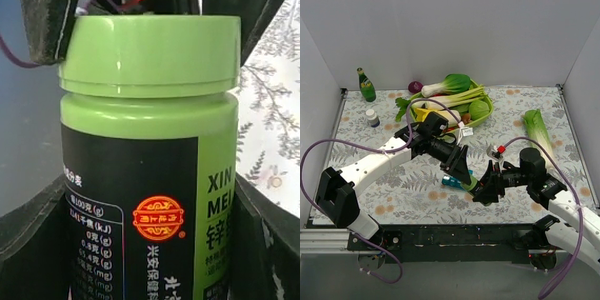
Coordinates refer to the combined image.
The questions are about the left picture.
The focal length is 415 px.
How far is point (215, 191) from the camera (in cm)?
10.4
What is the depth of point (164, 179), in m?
0.10
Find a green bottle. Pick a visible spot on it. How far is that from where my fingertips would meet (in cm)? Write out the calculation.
Where the fingertips would meet: pixel (152, 179), depth ≈ 14.9 cm
Green bottle: pixel (145, 216), depth ≈ 9.9 cm
Forward = object depth - fingertip depth = 9.9 - 14.9 = -5.0 cm
Right of the fingertips ≈ -0.1 cm
Down from the fingertips ≈ 0.2 cm
Distance = √(forward² + right² + down²) = √((-5.0)² + (-0.1)² + 0.2²) = 5.0 cm
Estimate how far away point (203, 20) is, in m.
0.09
